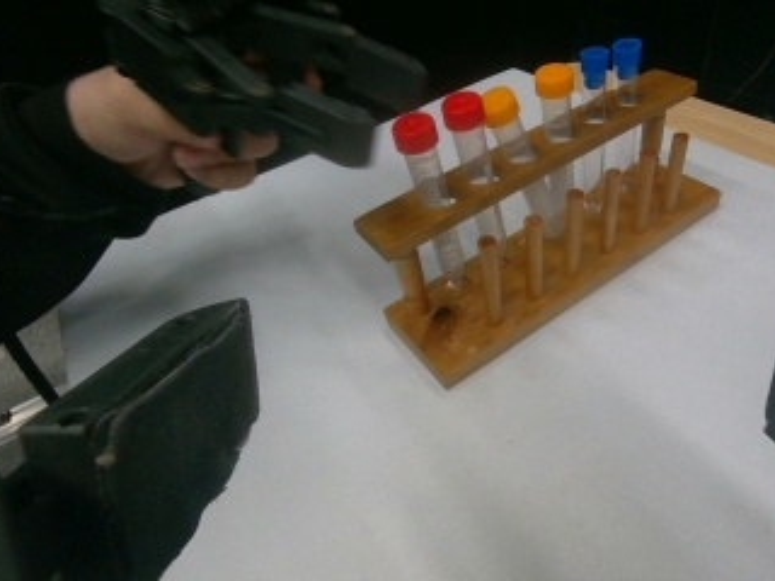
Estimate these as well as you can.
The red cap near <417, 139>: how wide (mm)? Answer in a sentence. The real width of the red cap near <417, 139> is roughly 20 mm.
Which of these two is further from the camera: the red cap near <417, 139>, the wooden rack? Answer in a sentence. Between the red cap near <417, 139> and the wooden rack, the greater distance from the camera belongs to the wooden rack.
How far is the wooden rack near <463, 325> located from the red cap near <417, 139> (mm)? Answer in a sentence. distance from the wooden rack near <463, 325> to the red cap near <417, 139> is roughly 114 mm
